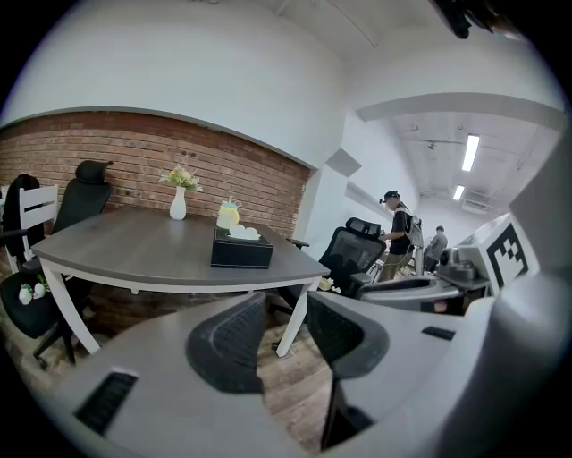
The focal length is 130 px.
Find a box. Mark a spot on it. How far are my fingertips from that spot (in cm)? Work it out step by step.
Where the fingertips would meet: at (296, 290), depth ≈ 11.0 cm
Box: at (231, 251), depth ≈ 41.3 cm
Forward = object depth − fingertip depth = 41.3 − 11.0 = 30.3 cm
Right of the fingertips ≈ -18.9 cm
Down from the fingertips ≈ 2.1 cm
Distance = √(forward² + right² + down²) = √(30.3² + (-18.9)² + 2.1²) = 35.8 cm
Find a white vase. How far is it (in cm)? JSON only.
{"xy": [177, 212], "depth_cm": 68.5}
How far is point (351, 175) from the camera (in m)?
1.412
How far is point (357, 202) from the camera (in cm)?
210.9
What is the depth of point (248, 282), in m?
0.410
